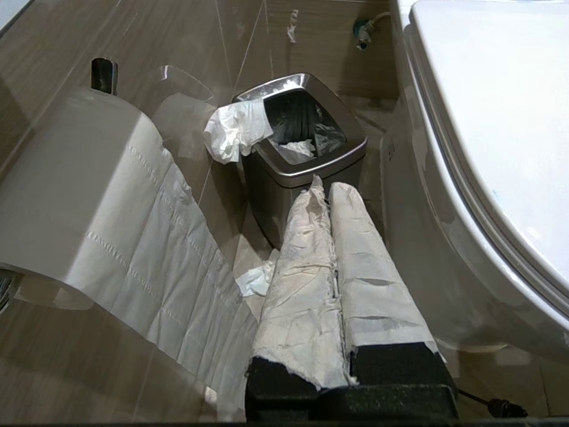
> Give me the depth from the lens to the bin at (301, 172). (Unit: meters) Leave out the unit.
0.564
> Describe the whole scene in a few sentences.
A gripper with two jaws wrapped in worn, pale tape reaches down into a bathroom with brown tiled walls. A bin with a shiny rim and a dark liner stands ahead, with crumpled white tissue hanging over its edge and another piece on the floor nearby. A white toilet is on the right, and a length of white toilet paper hangs from a holder on the left.
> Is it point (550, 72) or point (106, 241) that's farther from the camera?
point (550, 72)
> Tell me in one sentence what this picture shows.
It shows a gripper pointing at a bin with used tissue in and around it, between a white toilet and a hanging length of toilet paper.
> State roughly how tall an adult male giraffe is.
About 5 to 5.5 metres
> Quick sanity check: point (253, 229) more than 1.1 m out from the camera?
no
